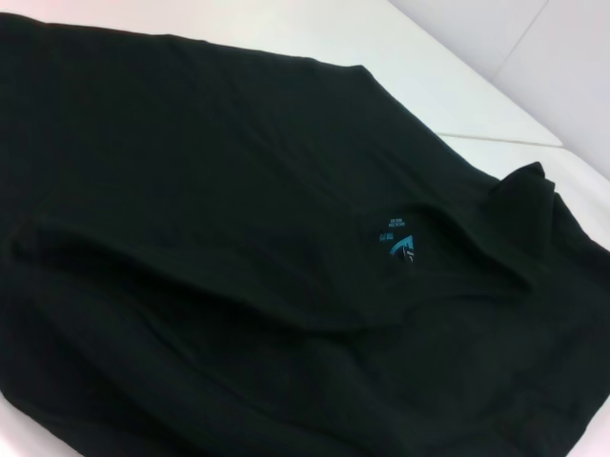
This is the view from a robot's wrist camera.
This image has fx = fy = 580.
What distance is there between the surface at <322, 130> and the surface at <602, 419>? 28.4cm.
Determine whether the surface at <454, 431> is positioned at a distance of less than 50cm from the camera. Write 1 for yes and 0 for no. 1
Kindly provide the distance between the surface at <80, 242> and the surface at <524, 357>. 27.2cm.
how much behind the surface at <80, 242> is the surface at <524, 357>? 11.0cm.
